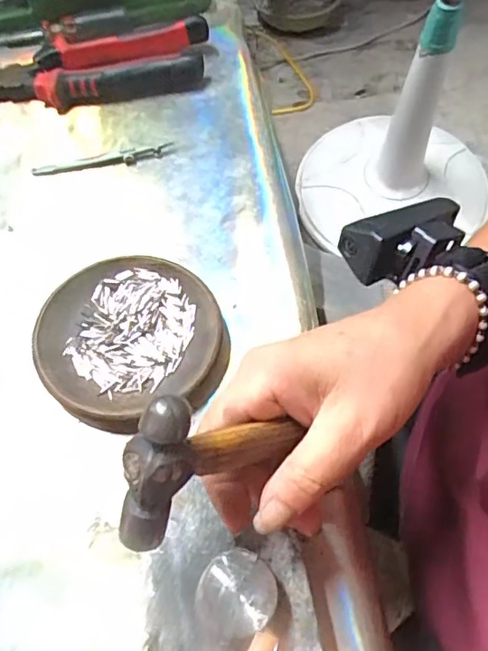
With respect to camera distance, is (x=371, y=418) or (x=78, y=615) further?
(x=78, y=615)

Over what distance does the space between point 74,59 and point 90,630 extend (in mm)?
419

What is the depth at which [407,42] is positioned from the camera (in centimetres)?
136.0

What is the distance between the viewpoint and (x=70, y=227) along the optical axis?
0.400 metres

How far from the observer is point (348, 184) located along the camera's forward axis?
104.1 centimetres

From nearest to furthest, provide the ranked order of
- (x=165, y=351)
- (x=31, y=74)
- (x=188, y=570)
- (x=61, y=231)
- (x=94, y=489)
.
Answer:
1. (x=188, y=570)
2. (x=94, y=489)
3. (x=165, y=351)
4. (x=61, y=231)
5. (x=31, y=74)

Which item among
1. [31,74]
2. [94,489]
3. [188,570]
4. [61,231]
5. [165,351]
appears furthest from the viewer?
[31,74]

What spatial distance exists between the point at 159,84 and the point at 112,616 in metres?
0.388

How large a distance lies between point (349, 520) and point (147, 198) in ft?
0.869

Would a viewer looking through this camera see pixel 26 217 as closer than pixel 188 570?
No

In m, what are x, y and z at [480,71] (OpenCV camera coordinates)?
(0.527, -0.566, 1.215)

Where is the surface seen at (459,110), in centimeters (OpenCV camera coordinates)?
(46.0, -45.8, 116.2)

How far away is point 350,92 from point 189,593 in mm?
1229

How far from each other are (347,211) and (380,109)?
0.340 m

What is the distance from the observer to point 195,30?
1.519 feet

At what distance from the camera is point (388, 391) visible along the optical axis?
0.740 ft

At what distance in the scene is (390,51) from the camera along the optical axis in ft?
4.408

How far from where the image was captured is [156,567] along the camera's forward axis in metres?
0.259

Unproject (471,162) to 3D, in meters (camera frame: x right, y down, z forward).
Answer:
(0.448, -0.322, 1.072)

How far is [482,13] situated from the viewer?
1400mm

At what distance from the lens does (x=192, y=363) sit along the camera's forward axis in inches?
13.24

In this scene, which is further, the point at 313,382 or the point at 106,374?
the point at 106,374

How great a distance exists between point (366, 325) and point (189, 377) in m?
0.128
